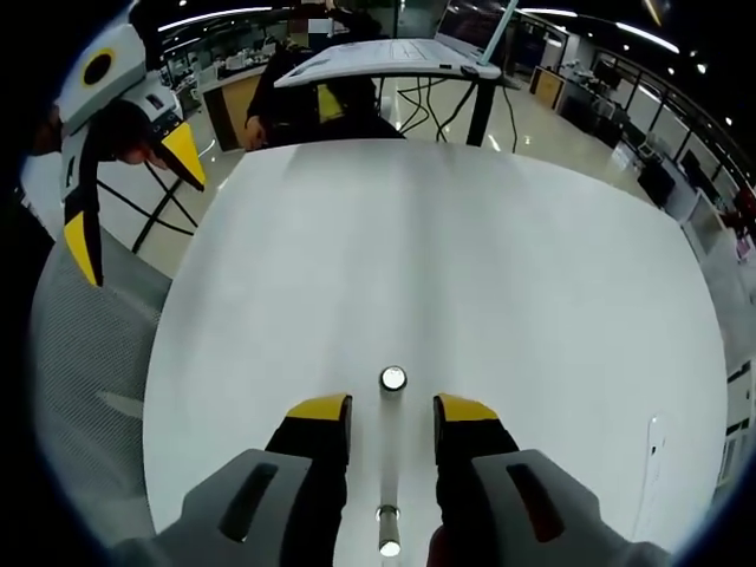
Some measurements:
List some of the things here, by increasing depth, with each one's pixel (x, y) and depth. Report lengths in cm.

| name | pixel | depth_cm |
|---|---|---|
| silver metal cylinder | [392, 379] | 12.4 |
| white desk | [565, 302] | 21.1 |

